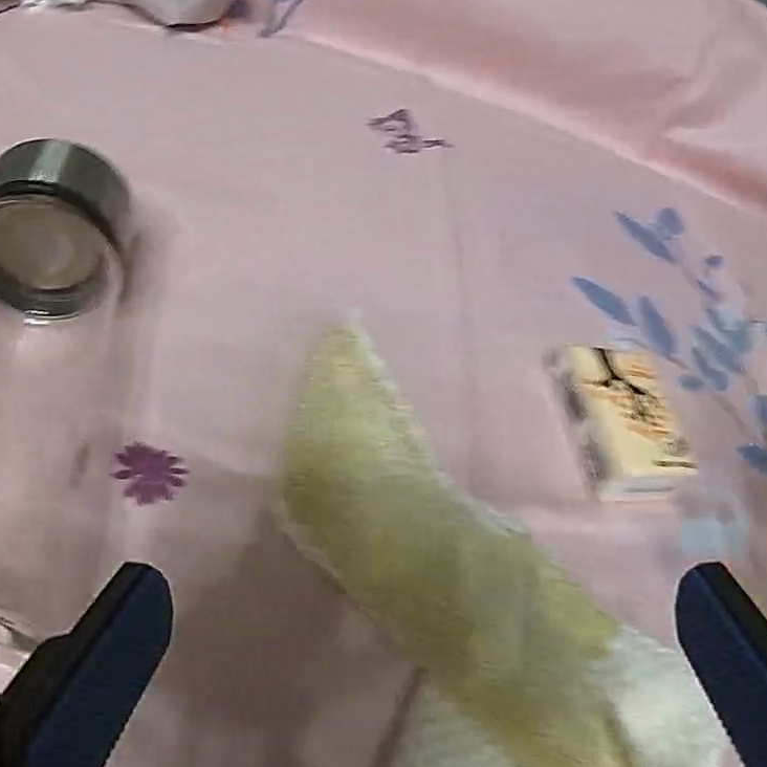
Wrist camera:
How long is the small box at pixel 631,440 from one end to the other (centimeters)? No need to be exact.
Roughly 7 cm at its longest.

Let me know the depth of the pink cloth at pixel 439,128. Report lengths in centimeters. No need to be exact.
Approximately 42 cm.

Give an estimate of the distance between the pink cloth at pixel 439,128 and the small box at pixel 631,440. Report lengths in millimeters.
They're about 270 mm apart.

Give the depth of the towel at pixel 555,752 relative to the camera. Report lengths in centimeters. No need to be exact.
The depth is 17 cm.

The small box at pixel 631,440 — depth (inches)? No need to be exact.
Approximately 11 in.

